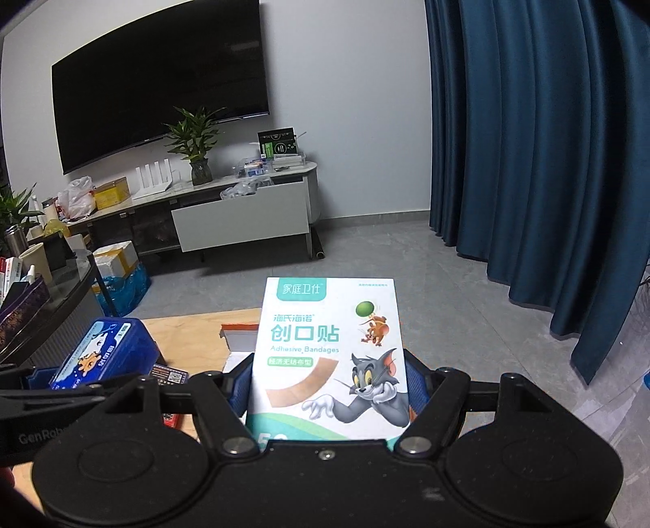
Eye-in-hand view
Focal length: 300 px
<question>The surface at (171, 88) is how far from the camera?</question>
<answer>Roughly 1222mm</answer>
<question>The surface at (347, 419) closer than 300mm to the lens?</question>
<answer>Yes</answer>
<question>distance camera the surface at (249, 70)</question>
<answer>Roughly 1247mm</answer>
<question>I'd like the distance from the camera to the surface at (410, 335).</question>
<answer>Roughly 984mm</answer>
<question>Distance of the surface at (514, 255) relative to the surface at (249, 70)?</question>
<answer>Roughly 1548mm</answer>
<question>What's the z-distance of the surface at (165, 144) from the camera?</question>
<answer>Roughly 1405mm</answer>
